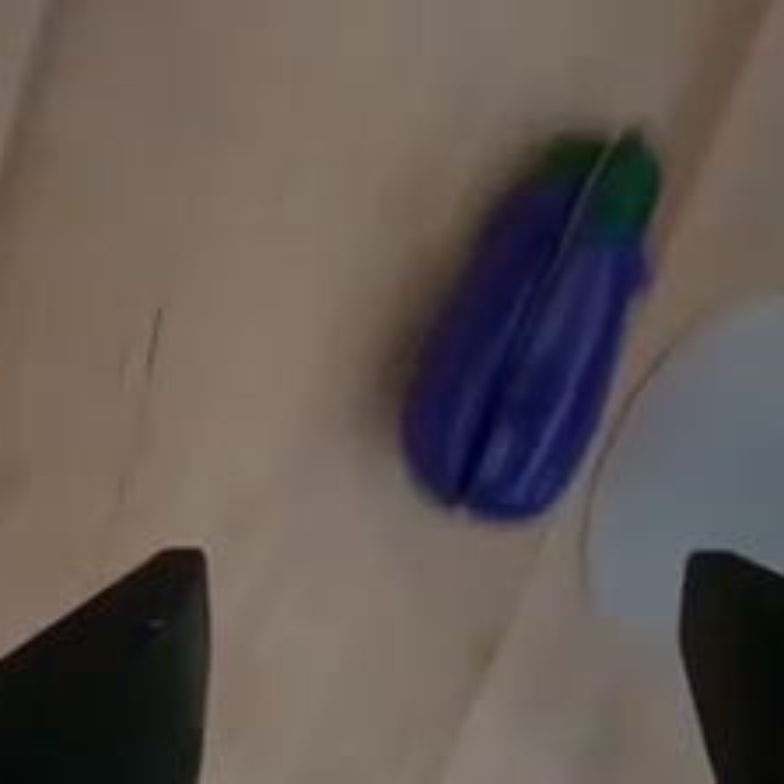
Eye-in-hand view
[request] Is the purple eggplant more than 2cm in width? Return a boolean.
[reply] True
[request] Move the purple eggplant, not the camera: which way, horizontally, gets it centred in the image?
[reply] left
